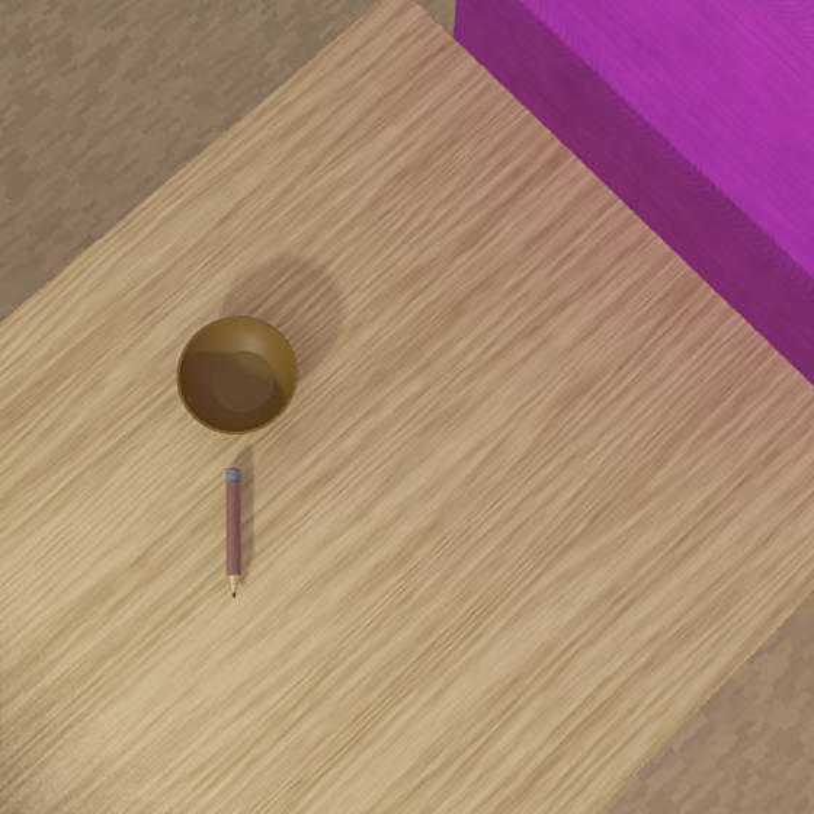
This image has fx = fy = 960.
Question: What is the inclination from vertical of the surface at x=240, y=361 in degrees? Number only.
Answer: 90

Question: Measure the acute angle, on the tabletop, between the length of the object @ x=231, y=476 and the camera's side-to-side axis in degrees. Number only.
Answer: 88

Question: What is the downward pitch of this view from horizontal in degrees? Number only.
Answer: 79

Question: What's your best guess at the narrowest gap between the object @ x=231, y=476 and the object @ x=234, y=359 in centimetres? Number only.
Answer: 3.5

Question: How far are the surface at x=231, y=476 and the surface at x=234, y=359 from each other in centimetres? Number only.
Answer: 11.7

